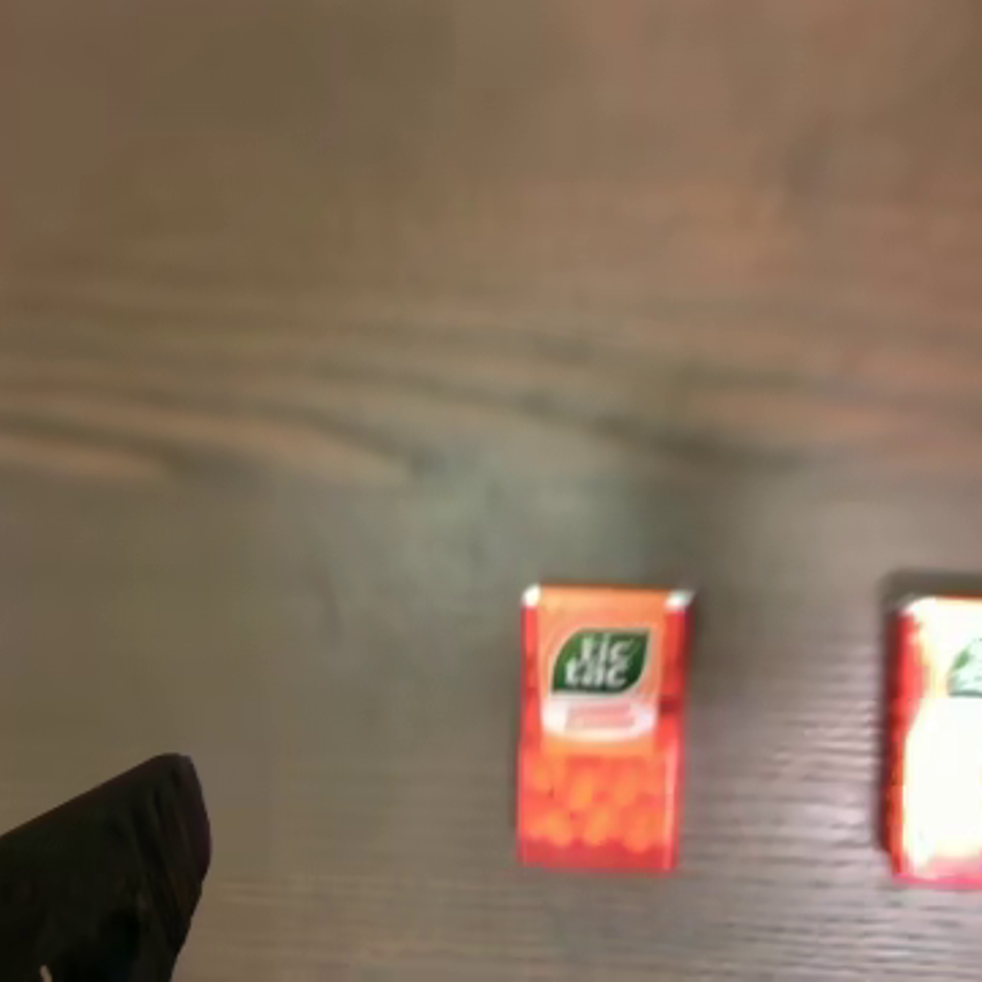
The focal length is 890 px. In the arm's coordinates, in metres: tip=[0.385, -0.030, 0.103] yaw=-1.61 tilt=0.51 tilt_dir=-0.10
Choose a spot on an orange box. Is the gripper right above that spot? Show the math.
Orange box: at (604, 631)
Going straight down, the gripper lands at: (624, 675)
Gap right in the image ~ -0.005 m
Gap up in the image ~ 0.010 m
Image right, in the arm's axes = (cos(yaw), sin(yaw)) = (cos(-1.61), sin(-1.61)) = (-0.039, -0.999)
Image up, in the arm's axes = (-sin(yaw), cos(yaw)) = (0.999, -0.039)
Move = gap right * image right + gap up * image up = -0.005 * (-0.039, -0.999) + 0.010 * (0.999, -0.039) = (0.010, 0.005) m
New position = tip + move = (0.385, -0.030) + (0.010, 0.005) = (0.395, -0.025) m
Distance to move = sqrt(0.010**2 + 0.005**2) = 0.011 m
Lined up (within 0.02 m)? 0.011 < 0.02, so yes
